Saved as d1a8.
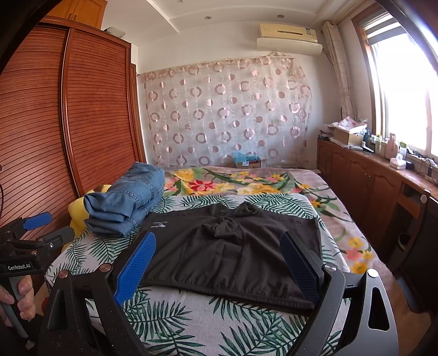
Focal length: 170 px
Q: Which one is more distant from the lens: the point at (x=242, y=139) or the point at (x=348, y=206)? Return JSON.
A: {"estimate": "point at (x=242, y=139)"}
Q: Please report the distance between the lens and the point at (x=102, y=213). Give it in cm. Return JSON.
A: {"estimate_cm": 34}
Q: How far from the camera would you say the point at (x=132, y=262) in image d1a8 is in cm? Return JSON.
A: {"estimate_cm": 8}
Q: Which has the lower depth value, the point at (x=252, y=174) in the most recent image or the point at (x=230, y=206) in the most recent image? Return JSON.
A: {"estimate": "point at (x=230, y=206) in the most recent image"}
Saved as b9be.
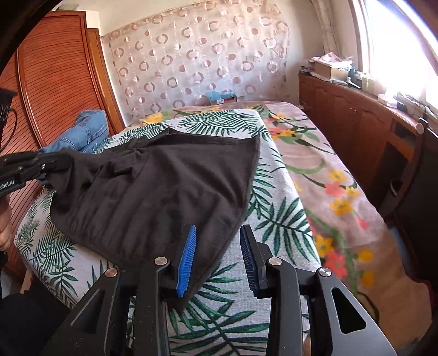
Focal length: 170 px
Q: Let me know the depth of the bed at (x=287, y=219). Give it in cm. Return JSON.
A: {"estimate_cm": 15}
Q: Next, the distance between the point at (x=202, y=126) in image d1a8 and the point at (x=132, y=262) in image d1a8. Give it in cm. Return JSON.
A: {"estimate_cm": 216}
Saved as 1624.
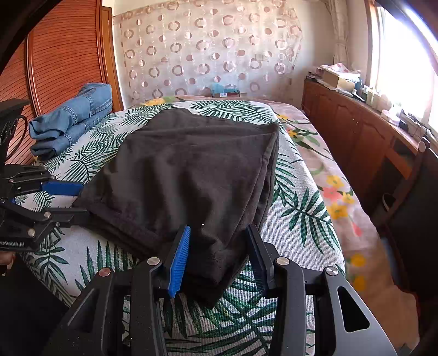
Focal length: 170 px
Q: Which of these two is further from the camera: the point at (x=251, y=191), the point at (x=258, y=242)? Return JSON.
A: {"estimate": "point at (x=251, y=191)"}
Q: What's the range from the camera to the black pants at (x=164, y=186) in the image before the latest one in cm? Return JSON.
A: {"estimate_cm": 20}
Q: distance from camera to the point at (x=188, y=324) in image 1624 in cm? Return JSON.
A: {"estimate_cm": 8}
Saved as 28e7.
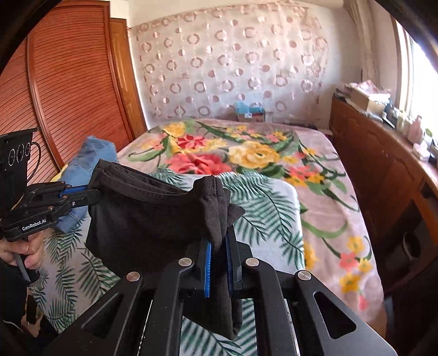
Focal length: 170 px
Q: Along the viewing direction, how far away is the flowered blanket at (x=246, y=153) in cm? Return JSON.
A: {"estimate_cm": 97}
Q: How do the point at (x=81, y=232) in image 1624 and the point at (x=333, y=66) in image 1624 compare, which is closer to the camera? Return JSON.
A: {"estimate": "point at (x=81, y=232) in image 1624"}
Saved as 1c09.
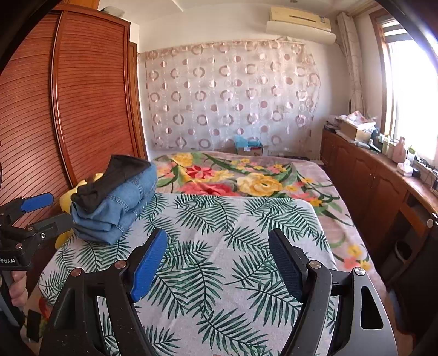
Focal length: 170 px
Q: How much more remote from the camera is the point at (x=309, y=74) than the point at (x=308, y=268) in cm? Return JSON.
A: {"estimate_cm": 139}
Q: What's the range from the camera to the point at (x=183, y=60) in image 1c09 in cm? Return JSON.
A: {"estimate_cm": 161}
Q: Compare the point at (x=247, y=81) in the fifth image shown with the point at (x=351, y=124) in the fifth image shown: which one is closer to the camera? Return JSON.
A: {"estimate": "point at (x=351, y=124) in the fifth image shown"}
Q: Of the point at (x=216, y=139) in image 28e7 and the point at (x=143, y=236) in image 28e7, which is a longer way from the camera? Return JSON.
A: {"estimate": "point at (x=216, y=139) in image 28e7"}
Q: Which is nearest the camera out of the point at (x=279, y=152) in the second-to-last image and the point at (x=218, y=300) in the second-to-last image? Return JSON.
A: {"estimate": "point at (x=218, y=300) in the second-to-last image"}
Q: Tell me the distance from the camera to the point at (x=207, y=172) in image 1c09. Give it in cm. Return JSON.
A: {"estimate_cm": 129}
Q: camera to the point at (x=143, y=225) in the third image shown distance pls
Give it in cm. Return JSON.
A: {"estimate_cm": 12}
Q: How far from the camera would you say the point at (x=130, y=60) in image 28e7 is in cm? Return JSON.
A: {"estimate_cm": 149}
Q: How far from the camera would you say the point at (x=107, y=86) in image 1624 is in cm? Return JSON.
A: {"estimate_cm": 36}
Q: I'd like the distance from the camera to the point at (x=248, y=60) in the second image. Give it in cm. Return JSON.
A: {"estimate_cm": 152}
